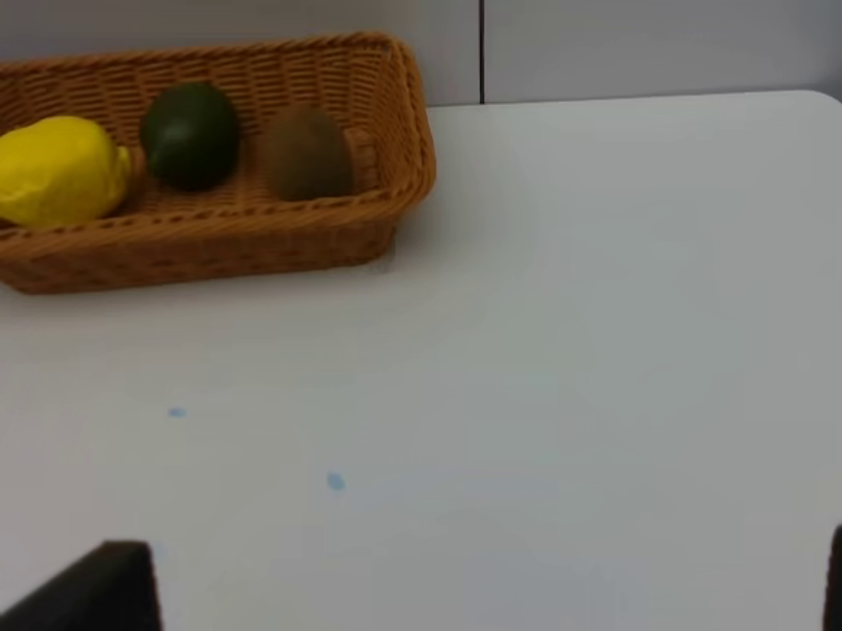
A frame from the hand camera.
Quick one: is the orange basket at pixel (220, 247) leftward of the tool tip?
Yes
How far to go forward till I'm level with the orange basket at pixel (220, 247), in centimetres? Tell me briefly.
To be level with the orange basket at pixel (220, 247), the gripper must still advance 40.1cm.
